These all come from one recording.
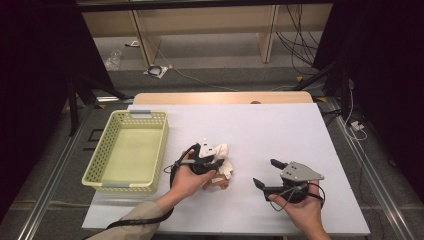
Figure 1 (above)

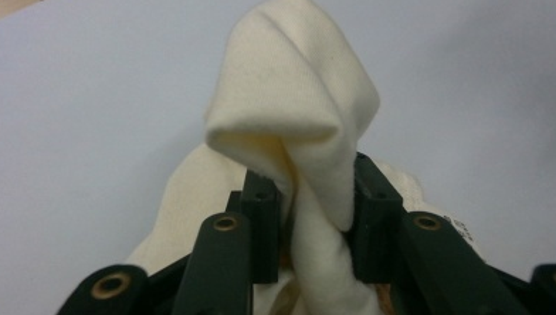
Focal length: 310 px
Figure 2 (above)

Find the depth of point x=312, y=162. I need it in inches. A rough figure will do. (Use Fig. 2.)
3
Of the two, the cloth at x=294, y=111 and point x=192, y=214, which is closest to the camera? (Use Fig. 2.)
cloth at x=294, y=111
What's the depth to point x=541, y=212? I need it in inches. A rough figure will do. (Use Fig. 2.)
6
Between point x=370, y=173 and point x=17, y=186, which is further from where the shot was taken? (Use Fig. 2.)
point x=17, y=186
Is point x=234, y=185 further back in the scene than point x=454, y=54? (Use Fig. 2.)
No.
